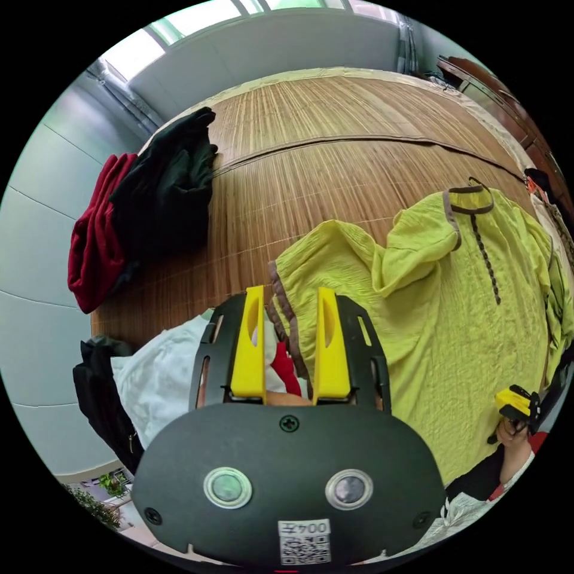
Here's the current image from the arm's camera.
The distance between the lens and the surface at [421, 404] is 19 cm.
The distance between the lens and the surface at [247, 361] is 7 cm.
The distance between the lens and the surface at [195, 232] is 29 cm.
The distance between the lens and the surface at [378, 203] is 27 cm.
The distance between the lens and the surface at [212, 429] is 4 cm.
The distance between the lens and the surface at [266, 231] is 30 cm.
